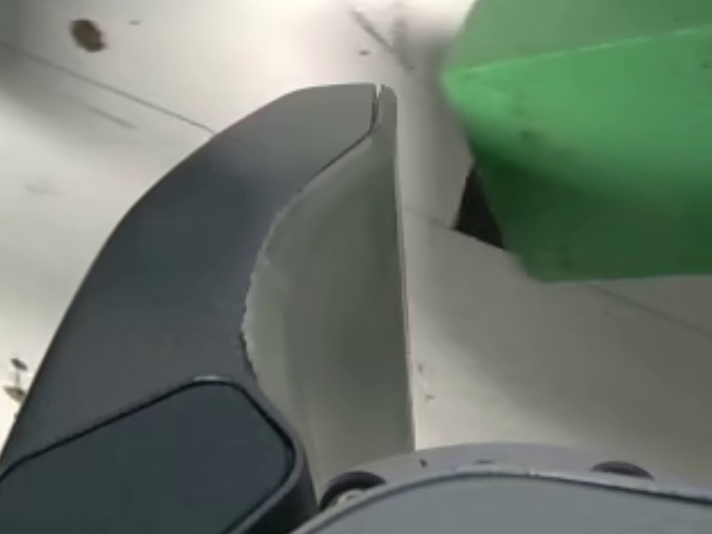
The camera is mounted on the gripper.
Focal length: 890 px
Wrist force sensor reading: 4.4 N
Q: Which is closest to the camera between point [83, 379] and the green block at pixel [626, 94]?
A: point [83, 379]
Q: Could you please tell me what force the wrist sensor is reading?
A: 4.4 N
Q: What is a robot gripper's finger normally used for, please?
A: Grasping and holding objects
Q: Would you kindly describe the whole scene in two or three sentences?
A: A curved dark grey finger with a paler inner face reaches over a whitish surface marked with dark spots and thin lines. A green, flat-sided object is also in view, partly cut off by the edge of the photo, with a small black patch beside it.
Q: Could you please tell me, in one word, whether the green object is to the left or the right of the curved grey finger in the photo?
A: Right
